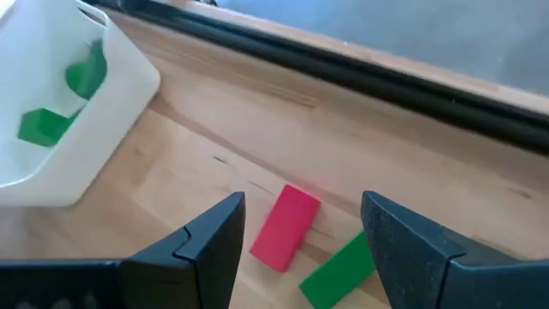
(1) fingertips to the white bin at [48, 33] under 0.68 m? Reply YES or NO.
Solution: YES
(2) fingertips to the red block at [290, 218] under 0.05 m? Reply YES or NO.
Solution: NO
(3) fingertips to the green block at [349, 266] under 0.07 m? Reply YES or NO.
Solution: NO
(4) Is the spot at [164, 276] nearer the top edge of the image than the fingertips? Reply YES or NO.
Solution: NO
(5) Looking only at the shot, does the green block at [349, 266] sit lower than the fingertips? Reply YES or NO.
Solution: YES
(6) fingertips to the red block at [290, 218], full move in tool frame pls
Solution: 0.003 m left, 0.065 m down, 0.087 m forward
